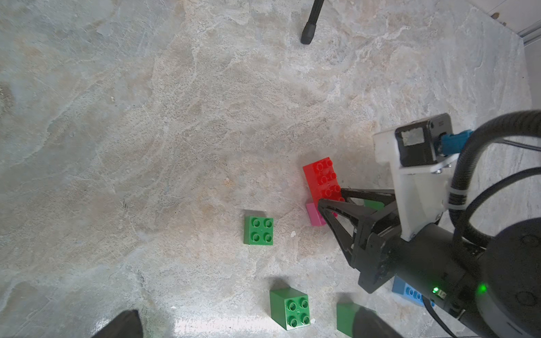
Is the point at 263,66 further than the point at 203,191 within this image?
Yes

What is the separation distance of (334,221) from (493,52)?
26.04 inches

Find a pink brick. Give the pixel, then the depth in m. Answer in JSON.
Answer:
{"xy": [313, 215], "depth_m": 0.318}

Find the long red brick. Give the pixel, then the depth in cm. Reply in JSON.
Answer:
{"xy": [321, 176], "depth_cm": 31.6}

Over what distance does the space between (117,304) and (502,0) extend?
94.7 centimetres

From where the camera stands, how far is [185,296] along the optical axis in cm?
23.4

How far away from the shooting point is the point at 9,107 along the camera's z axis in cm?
20.3

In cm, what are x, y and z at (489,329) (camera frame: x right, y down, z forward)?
(13.8, 9.5, 15.3)

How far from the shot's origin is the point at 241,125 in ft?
1.00

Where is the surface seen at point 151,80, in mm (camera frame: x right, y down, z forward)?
(-142, -97, 267)

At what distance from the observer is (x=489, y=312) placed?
0.14m

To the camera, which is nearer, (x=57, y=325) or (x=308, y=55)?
(x=57, y=325)

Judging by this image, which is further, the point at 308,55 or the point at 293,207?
the point at 308,55

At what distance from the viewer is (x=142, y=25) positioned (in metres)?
0.28

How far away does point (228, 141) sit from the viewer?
0.961ft

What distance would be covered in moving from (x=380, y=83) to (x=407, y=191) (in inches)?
11.40

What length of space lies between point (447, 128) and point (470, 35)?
570 mm

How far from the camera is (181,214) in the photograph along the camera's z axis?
25.0 cm

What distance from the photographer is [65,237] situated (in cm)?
19.9
